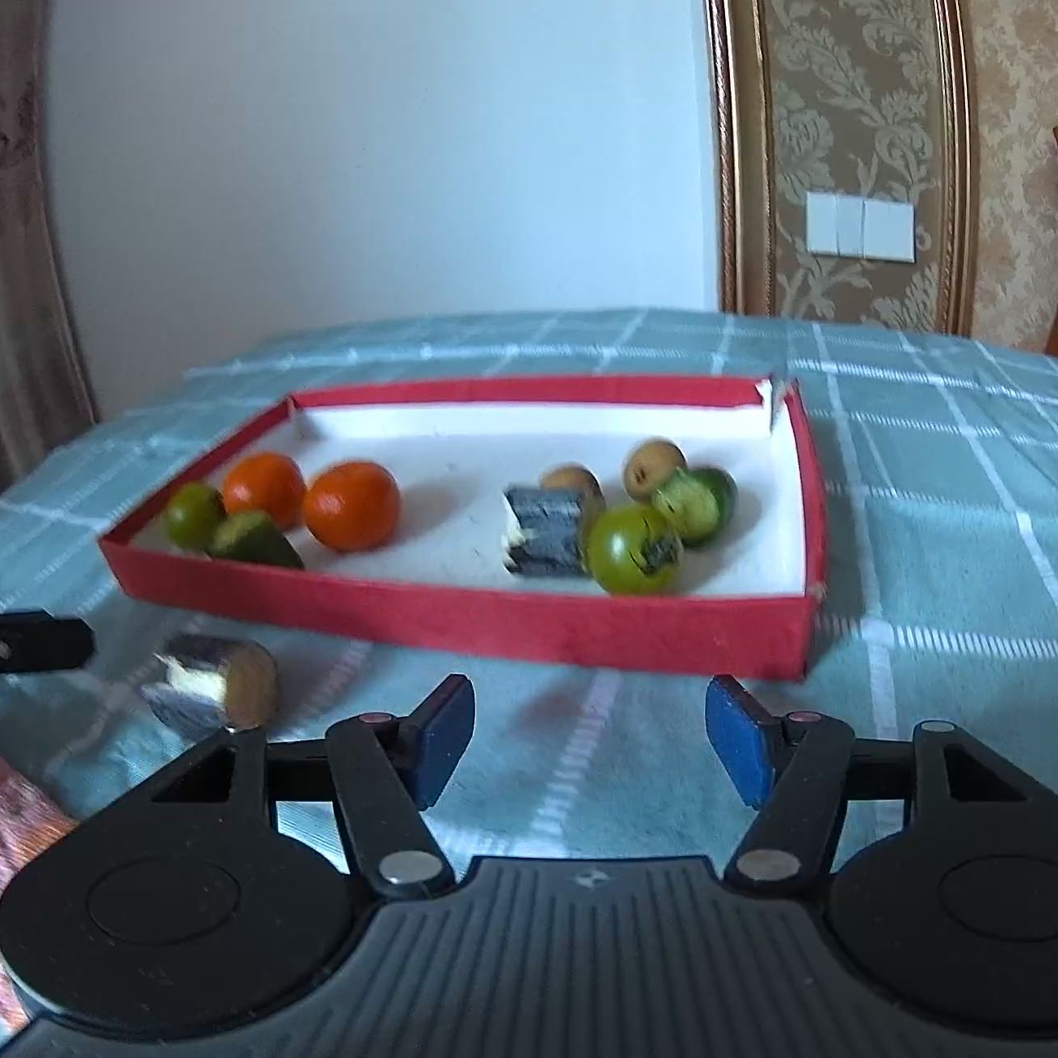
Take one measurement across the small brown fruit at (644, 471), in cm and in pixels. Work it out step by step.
True size ~ 2.9 cm
Edge pixels: (625, 488), (675, 445)
Size in the image = sqrt((675 - 625)**2 + (488 - 445)**2) = 66 px
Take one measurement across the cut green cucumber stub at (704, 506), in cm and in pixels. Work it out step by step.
True size ~ 2.9 cm
Edge pixels: (676, 471), (722, 529)
Size in the image = sqrt((722 - 676)**2 + (529 - 471)**2) = 74 px
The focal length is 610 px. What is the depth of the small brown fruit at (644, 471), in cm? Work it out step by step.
Distance = focal length * true size / size in the image = 610 * 2.9 / 66 = 26.8 cm
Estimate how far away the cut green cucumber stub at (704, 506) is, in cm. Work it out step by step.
Distance = focal length * true size / size in the image = 610 * 2.9 / 74 = 23.9 cm
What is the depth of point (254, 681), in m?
0.17
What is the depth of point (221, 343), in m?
0.90
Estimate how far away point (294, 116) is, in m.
0.70
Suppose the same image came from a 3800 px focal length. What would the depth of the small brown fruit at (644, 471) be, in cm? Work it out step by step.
Distance = focal length * true size / size in the image = 3800 * 2.9 / 66 = 167.0 cm
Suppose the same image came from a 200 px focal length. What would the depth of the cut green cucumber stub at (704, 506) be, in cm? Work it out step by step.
Distance = focal length * true size / size in the image = 200 * 2.9 / 74 = 7.8 cm
